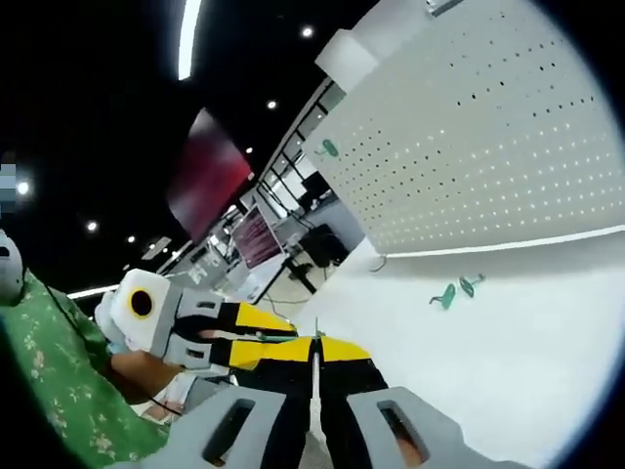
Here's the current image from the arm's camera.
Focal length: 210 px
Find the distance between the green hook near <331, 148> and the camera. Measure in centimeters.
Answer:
Approx. 41.7 cm.
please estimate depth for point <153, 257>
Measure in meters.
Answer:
Approx. 4.319 m.
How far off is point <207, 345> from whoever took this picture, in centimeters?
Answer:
Approx. 13.5 cm.
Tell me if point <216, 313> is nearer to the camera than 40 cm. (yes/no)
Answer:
Yes.
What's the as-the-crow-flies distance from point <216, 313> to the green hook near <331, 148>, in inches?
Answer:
Approx. 15.4 in.
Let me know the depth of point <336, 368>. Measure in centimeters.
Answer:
Approx. 7.3 cm.
